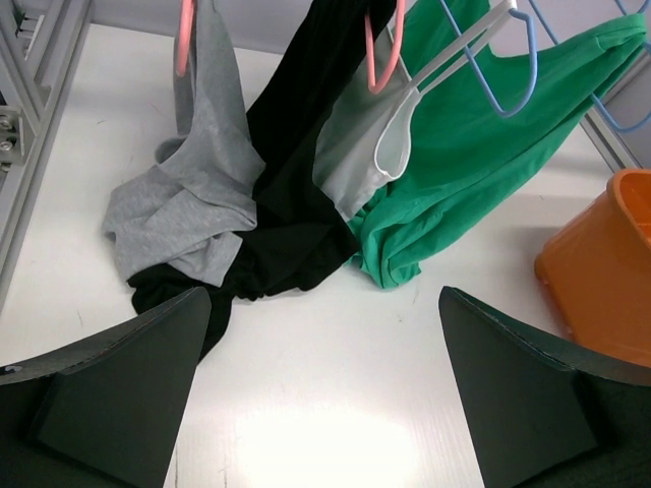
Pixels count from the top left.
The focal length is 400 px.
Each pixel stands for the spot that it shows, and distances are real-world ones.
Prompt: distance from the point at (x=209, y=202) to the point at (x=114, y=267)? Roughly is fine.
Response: 12 cm

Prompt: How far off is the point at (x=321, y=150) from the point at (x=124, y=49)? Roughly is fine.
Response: 38 cm

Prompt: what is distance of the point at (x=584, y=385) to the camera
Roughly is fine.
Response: 7 cm

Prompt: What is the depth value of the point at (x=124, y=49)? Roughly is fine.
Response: 60 cm

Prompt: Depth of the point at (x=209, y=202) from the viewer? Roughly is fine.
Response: 43 cm

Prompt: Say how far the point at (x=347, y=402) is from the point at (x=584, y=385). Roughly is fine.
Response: 38 cm

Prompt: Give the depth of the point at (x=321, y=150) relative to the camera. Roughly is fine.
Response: 47 cm

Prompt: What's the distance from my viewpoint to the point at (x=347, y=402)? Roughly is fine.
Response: 42 cm

